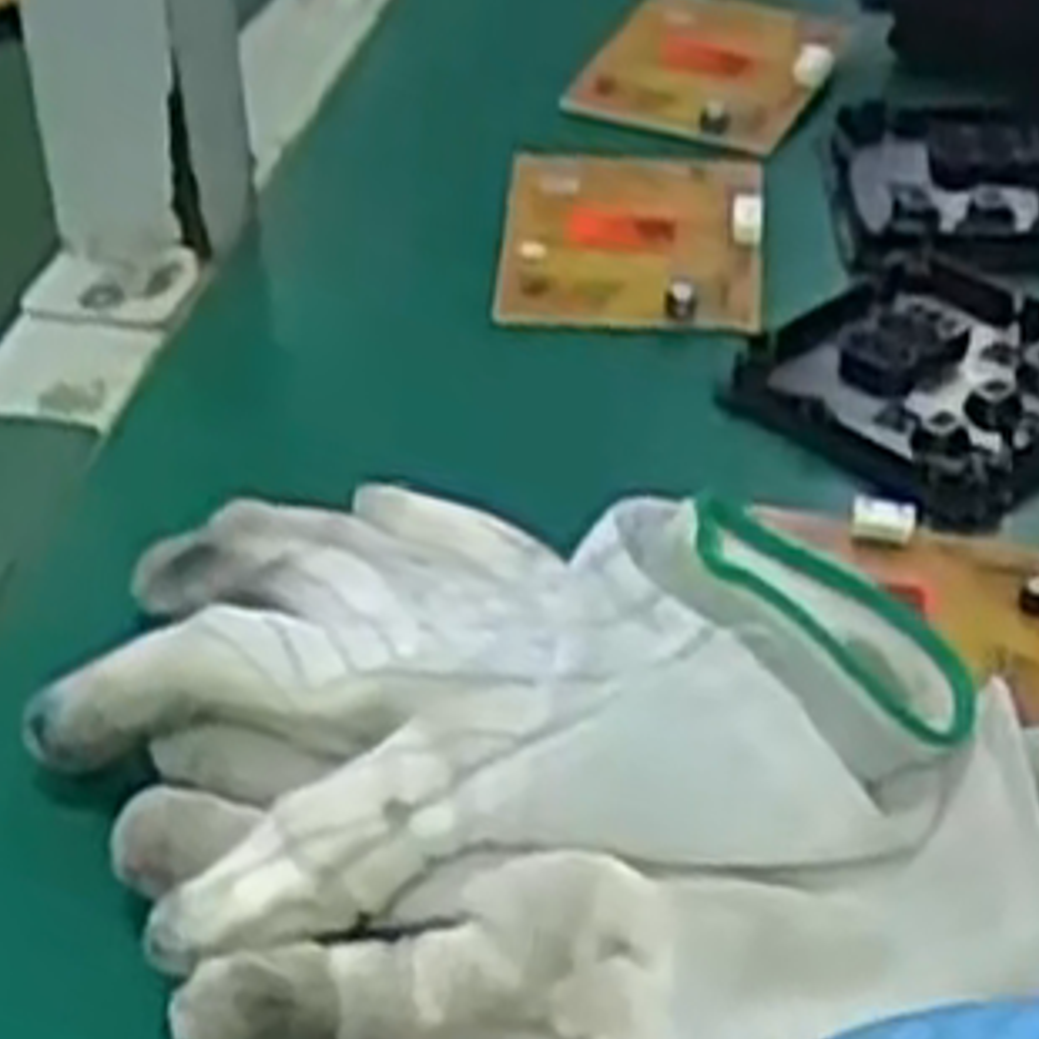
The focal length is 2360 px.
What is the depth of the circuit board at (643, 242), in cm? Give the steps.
Opposite edges: (500, 247), (764, 256)
Physical size ~ 7.0 cm
Size in the image = sqrt((764 - 500)**2 + (256 - 247)**2) = 264 px
Depth = focal length * physical size / size in the image = 2360 * 7.0 / 264 = 62.6 cm
